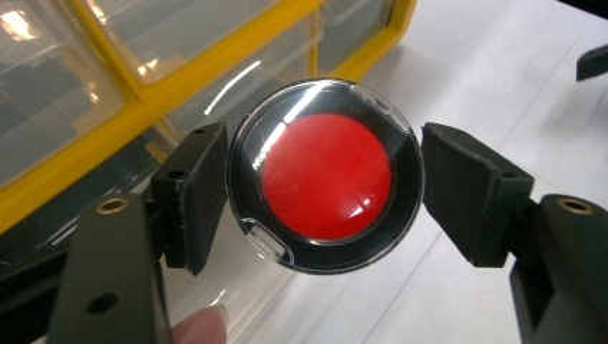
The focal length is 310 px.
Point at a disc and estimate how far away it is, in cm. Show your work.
Location: (326, 175)
Edge pixels: (227, 176), (423, 176)
Span in the image = 423 − 227 = 196 px
Actual span ≈ 5.7 cm
Distance = focal length × actual span / span in the image = 310 × 5.7 / 196 = 9.0 cm
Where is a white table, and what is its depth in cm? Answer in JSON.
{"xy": [502, 86], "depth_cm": 31.2}
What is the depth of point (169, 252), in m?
0.080
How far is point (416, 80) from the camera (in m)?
0.314
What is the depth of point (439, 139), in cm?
9.7
